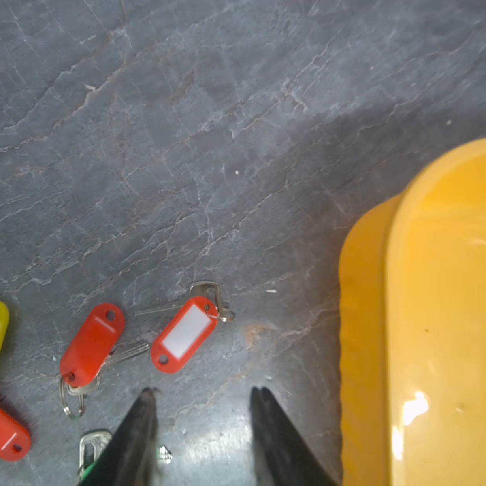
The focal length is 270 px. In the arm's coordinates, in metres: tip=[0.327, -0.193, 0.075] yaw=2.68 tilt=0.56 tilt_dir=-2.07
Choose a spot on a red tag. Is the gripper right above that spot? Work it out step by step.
Red tag: at (101, 329)
Going straight down, the gripper lands at: (201, 347)
Error right in the picture ~ -0.059 m
Error up in the picture ~ 0.010 m
Picture right, in the arm's axes = (cos(yaw), sin(yaw)) = (cos(2.68), sin(2.68)) = (-0.895, 0.445)
Picture up, in the arm's axes = (-sin(yaw), cos(yaw)) = (-0.445, -0.895)
Move = error right * picture right + error up * picture up = -0.059 * (-0.895, 0.445) + 0.010 * (-0.445, -0.895) = (0.048, -0.035) m
Target = tip + move = (0.327, -0.193) + (0.048, -0.035) = (0.375, -0.228) m
Length of the move = sqrt(0.048**2 + (-0.035)**2) = 0.059 m
Lined up (within 0.02 m)? 0.059 >= 0.02, so no
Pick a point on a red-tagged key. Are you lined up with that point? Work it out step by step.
Red-tagged key: at (193, 325)
Going straight down, the gripper lands at: (201, 347)
Error right in the picture ~ -0.005 m
Error up in the picture ~ 0.012 m
Picture right, in the arm's axes = (cos(yaw), sin(yaw)) = (cos(2.68), sin(2.68)) = (-0.895, 0.445)
Picture up, in the arm's axes = (-sin(yaw), cos(yaw)) = (-0.445, -0.895)
Move = error right * picture right + error up * picture up = -0.005 * (-0.895, 0.445) + 0.012 * (-0.445, -0.895) = (-0.001, -0.013) m
Target = tip + move = (0.327, -0.193) + (-0.001, -0.013) = (0.326, -0.206) m
Length of the move = sqrt((-0.001)**2 + (-0.013)**2) = 0.013 m
Lined up (within 0.02 m)? 0.013 < 0.02, so yes
